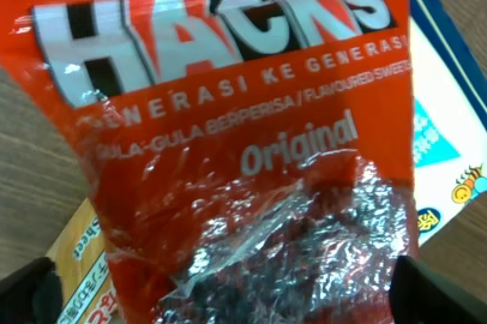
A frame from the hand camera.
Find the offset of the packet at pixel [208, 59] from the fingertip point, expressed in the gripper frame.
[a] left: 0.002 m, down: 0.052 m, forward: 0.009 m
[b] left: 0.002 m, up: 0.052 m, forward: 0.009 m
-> [b]
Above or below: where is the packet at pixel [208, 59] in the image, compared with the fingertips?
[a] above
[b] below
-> [a]
